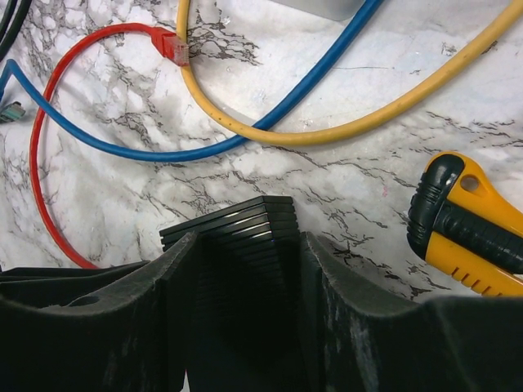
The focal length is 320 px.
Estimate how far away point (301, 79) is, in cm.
16.1
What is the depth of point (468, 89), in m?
0.125
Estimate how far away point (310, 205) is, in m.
0.156
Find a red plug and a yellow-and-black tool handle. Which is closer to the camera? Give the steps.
Red plug: pixel (167, 44), depth ≈ 19.0 cm
Yellow-and-black tool handle: pixel (466, 230), depth ≈ 10.7 cm
Depths: 10.7 < 19.0
Closer to the camera: yellow-and-black tool handle
